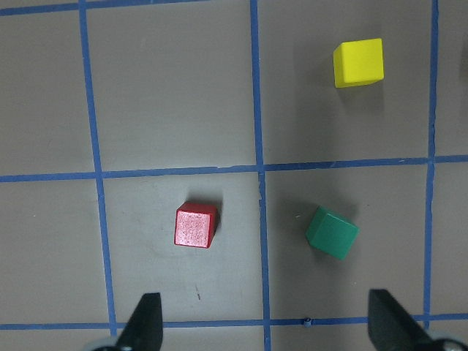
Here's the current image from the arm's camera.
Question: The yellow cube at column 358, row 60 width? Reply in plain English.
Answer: Width-wise, the yellow cube at column 358, row 60 comes in at 6.0 cm.

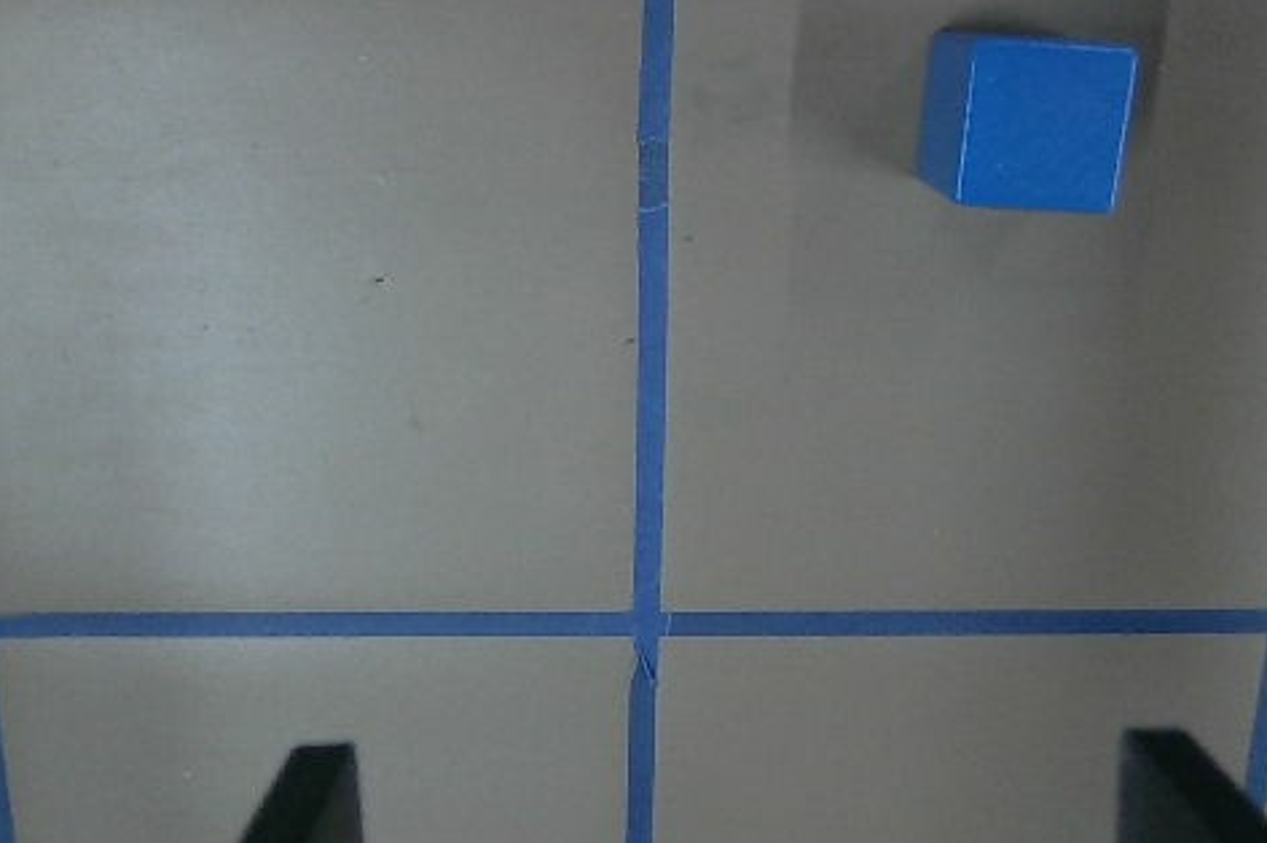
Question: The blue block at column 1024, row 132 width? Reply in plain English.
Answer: Width-wise, the blue block at column 1024, row 132 comes in at 6.2 cm.

